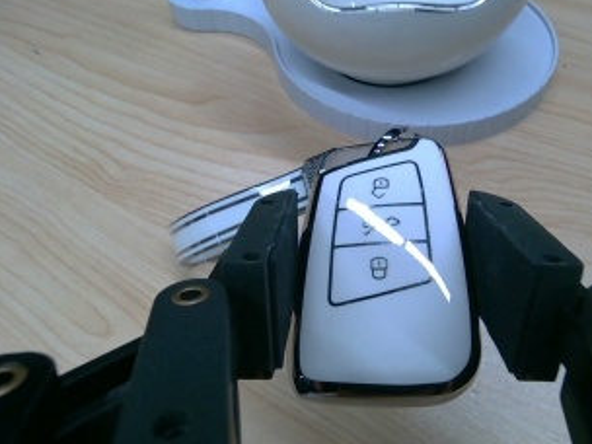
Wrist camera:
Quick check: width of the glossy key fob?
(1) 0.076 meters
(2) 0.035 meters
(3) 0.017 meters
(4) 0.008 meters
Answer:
2
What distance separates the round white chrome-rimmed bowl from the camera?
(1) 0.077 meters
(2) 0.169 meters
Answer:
2
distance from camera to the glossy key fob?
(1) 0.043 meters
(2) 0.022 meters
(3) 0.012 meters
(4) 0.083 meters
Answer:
4
